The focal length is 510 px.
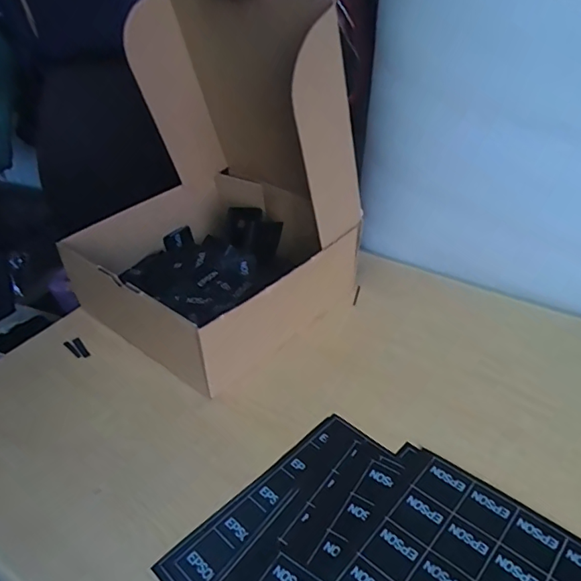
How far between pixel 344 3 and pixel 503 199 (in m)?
0.360

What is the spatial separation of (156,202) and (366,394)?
392 millimetres

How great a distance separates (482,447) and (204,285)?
1.227ft

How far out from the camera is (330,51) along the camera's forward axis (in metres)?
0.475

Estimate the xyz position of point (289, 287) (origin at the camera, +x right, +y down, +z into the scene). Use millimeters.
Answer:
(-1, -3, 561)

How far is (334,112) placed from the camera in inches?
20.57

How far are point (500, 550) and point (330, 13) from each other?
0.470 meters

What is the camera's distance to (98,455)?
510 millimetres

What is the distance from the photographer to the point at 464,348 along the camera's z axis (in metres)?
0.571

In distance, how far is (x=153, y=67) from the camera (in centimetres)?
64.7

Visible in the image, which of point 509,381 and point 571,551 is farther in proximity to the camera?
point 509,381

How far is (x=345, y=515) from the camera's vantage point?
42.4cm

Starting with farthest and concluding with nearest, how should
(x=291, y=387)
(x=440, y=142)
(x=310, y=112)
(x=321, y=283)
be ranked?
1. (x=440, y=142)
2. (x=321, y=283)
3. (x=291, y=387)
4. (x=310, y=112)

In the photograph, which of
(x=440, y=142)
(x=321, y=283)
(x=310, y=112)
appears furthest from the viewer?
(x=440, y=142)

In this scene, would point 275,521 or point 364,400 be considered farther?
point 364,400

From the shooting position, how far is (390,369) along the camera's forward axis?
565mm

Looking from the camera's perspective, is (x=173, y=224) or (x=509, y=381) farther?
(x=173, y=224)

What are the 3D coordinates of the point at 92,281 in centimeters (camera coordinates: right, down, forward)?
(-22.7, -1.0, 58.5)

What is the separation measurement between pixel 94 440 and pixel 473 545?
37.2 cm

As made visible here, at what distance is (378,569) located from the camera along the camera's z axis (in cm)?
38.4

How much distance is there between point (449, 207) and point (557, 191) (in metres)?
0.146

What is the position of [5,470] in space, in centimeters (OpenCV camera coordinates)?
(-27.4, 17.4, 48.4)

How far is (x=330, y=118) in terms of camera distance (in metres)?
0.519
